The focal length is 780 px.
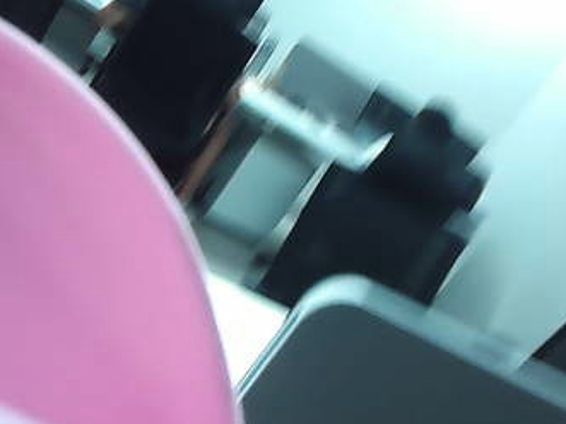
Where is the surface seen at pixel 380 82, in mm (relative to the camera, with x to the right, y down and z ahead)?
(535, -716, 4419)

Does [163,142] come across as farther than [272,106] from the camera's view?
No

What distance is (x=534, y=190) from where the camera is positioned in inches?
160.59

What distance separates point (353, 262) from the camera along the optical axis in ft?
7.493

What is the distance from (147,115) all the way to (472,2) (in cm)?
206.5

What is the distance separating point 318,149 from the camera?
4.039 metres

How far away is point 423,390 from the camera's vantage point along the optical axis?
1.930ft

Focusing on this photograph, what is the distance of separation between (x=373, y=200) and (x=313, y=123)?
194.0cm

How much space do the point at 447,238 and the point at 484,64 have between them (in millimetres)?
2434

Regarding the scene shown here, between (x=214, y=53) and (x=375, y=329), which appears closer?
(x=375, y=329)

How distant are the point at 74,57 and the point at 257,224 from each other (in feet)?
4.461

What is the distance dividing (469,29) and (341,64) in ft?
2.416

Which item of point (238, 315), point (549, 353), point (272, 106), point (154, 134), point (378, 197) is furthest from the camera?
point (272, 106)

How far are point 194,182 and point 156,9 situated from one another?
112.9 cm

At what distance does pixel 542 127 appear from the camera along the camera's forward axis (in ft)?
13.803

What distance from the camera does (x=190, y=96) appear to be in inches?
127.80

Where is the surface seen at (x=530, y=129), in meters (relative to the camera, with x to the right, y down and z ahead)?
(1.290, -0.433, 4.268)

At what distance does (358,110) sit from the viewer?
4.275m

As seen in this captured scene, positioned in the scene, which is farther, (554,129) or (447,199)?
(554,129)

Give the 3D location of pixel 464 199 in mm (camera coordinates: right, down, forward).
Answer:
(507, -35, 2267)

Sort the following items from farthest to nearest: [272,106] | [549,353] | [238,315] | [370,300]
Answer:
[272,106], [549,353], [238,315], [370,300]

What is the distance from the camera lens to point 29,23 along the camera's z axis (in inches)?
111.21

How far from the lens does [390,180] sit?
227.6cm
